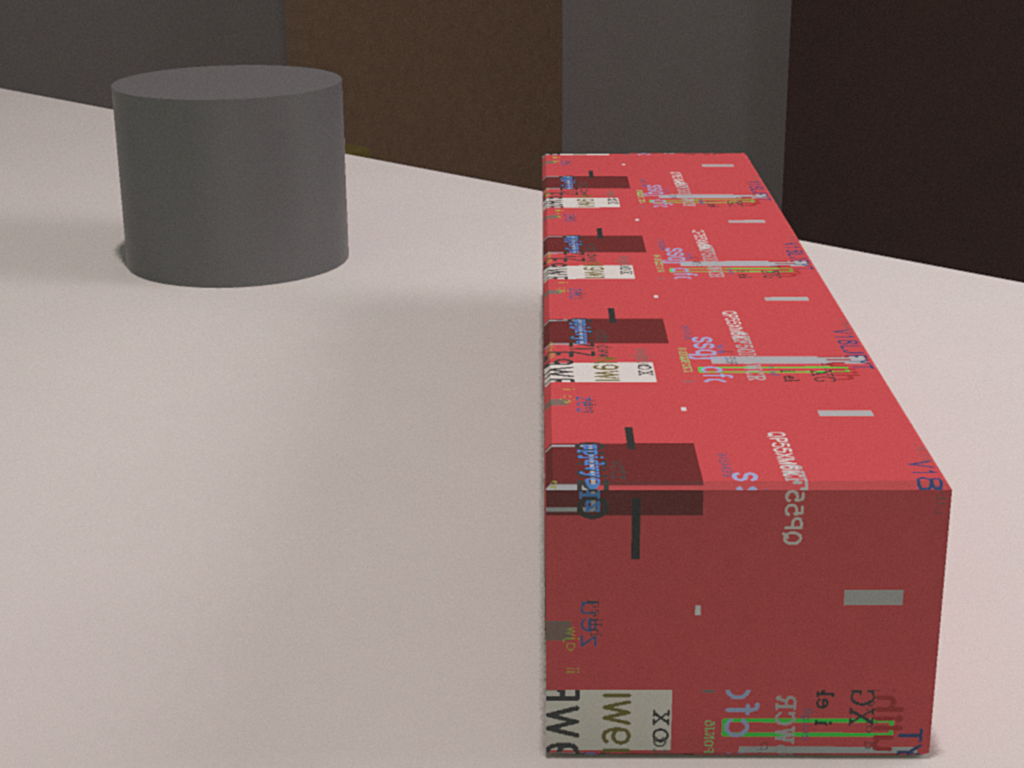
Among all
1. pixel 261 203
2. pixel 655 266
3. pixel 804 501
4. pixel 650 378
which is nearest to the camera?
pixel 804 501

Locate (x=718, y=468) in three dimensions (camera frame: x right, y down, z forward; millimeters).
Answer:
(24, 10, 191)

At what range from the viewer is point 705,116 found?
3.135m

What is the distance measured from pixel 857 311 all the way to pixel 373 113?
2062 mm

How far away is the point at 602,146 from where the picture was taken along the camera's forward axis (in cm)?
317.5

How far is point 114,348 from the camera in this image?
13.94 inches

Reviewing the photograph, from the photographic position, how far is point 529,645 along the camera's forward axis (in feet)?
0.740

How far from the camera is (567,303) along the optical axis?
256 millimetres

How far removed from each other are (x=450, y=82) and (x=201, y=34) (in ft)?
2.951

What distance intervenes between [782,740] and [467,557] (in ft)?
0.230

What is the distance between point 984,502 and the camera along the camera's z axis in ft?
0.890

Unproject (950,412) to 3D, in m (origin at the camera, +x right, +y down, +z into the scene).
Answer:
(0.084, 0.005, 0.312)

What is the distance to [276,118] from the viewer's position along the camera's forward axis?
1.279 ft

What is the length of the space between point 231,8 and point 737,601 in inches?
122.89

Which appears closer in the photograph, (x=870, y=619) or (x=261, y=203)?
(x=870, y=619)

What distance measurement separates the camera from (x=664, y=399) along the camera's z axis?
21.3 centimetres

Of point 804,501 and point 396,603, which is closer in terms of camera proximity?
point 804,501
